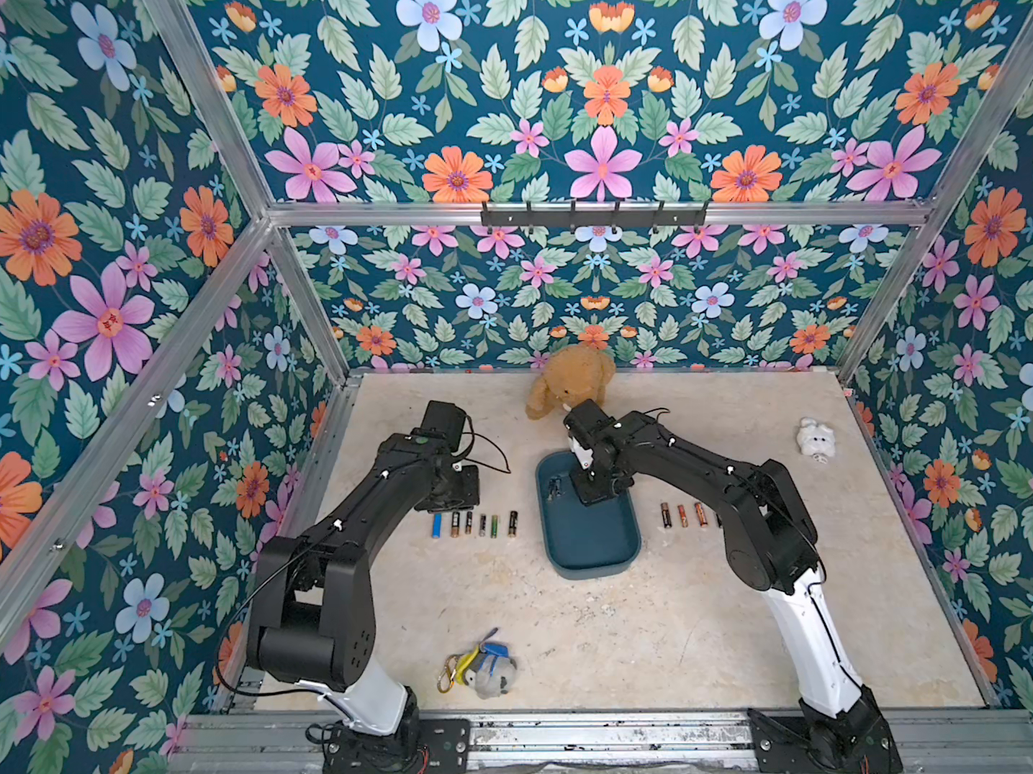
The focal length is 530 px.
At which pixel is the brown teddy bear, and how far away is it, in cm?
(569, 372), 98.2 cm
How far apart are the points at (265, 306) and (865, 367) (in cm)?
127.0
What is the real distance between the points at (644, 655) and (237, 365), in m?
0.841
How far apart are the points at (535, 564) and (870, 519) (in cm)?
63.4
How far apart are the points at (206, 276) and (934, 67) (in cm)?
115.6
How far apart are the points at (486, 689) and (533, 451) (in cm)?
46.1
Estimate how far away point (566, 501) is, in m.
1.005
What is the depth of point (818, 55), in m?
0.774
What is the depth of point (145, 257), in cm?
71.2
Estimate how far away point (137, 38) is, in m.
0.696
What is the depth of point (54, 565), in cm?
54.4
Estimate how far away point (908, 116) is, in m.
0.842
